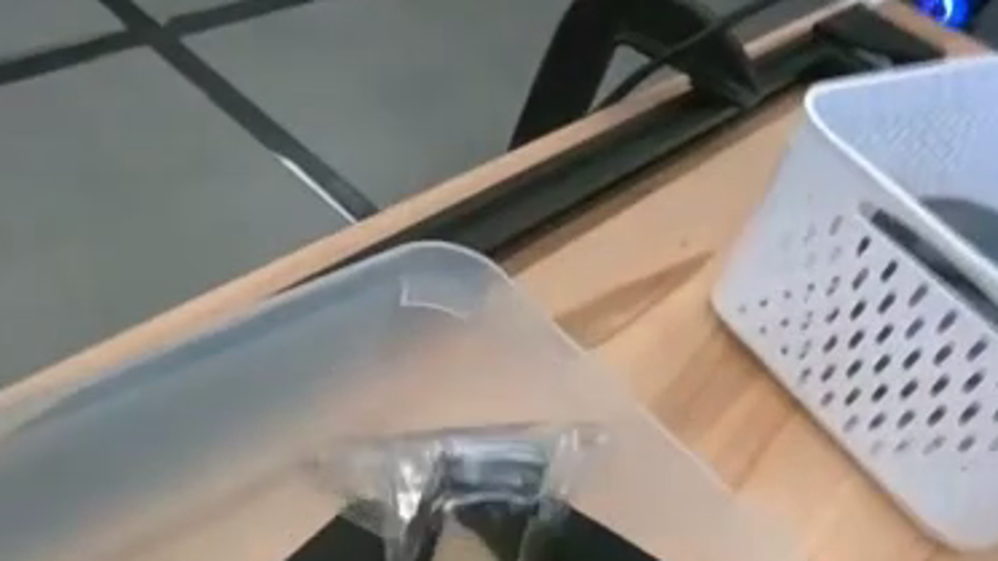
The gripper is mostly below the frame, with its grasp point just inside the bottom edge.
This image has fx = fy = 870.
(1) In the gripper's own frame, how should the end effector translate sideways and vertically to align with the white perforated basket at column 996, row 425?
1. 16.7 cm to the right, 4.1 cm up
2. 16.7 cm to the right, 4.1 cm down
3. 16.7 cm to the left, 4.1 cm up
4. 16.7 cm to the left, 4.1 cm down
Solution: 2
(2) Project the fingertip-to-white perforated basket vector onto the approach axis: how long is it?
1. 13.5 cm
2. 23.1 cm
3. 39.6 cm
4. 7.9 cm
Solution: 1
